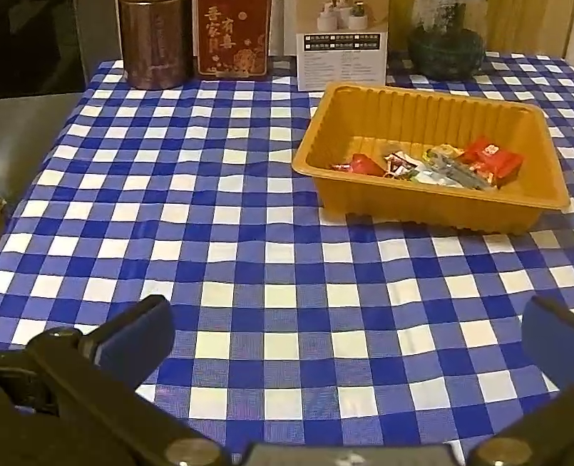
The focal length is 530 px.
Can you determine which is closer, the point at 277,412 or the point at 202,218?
the point at 277,412

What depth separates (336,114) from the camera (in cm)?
63.1

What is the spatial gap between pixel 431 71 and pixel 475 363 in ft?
1.763

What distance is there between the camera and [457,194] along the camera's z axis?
18.64 inches

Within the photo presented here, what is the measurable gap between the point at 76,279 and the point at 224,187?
198 millimetres

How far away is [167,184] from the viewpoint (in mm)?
591

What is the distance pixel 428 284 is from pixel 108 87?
578 millimetres

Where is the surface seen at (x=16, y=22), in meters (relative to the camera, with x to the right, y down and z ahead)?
(-0.528, -0.378, 0.862)

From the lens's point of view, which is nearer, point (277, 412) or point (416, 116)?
point (277, 412)

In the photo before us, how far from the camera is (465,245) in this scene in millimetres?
512

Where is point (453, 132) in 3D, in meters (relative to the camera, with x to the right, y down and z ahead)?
(0.208, -0.125, 0.639)

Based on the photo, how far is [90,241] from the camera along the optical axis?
51.5cm

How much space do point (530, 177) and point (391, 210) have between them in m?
0.176

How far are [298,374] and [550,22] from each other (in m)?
0.823

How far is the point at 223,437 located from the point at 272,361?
7.8cm

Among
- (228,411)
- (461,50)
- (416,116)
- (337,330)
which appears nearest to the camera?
(228,411)

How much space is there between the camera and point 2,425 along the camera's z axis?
0.065 metres

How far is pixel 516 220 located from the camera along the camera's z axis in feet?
1.632

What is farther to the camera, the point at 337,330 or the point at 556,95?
the point at 556,95

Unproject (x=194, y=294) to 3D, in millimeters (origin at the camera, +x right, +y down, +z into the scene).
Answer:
(-83, 55, 467)

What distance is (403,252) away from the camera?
50.8cm

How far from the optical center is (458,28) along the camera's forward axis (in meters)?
0.736

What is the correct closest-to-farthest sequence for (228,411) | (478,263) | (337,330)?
(228,411) → (337,330) → (478,263)
